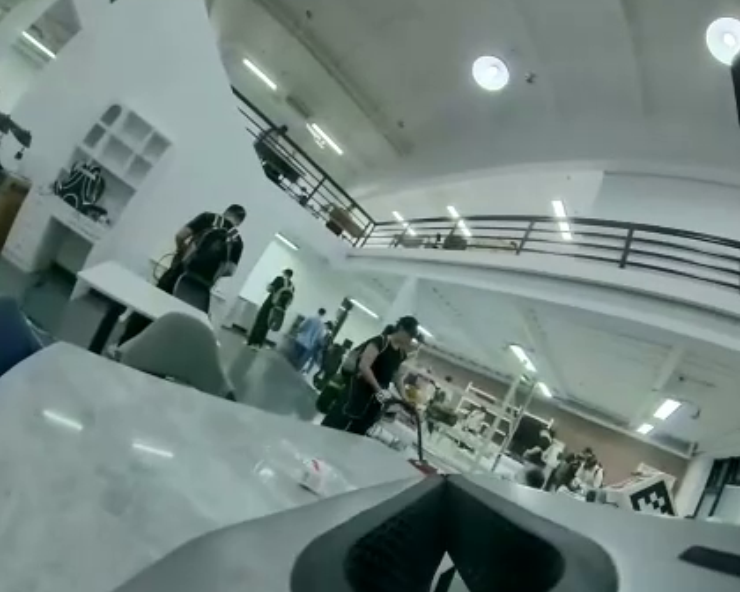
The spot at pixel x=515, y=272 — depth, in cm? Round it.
270 cm.

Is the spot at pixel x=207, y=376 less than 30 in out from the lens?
No.

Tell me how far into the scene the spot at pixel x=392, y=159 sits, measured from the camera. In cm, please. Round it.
Around 716 cm.

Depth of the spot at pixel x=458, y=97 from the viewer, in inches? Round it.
It's roughly 173 in from the lens.

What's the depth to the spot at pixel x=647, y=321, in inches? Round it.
Close to 57 in.

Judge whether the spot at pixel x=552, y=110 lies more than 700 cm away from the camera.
No.

